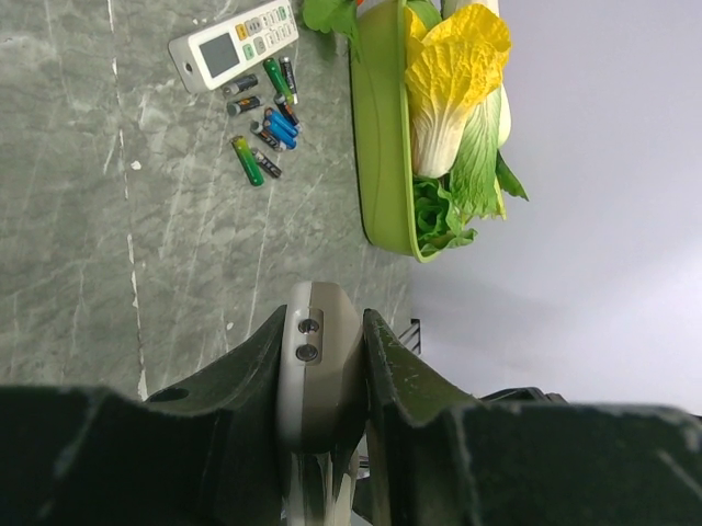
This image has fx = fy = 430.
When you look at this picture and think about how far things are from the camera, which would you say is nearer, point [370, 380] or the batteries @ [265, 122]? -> Point [370, 380]
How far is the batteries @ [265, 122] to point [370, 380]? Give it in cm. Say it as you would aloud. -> Thirty-three centimetres
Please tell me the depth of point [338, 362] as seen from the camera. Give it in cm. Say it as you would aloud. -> Eleven centimetres
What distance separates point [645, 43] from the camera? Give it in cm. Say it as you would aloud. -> Sixty-five centimetres
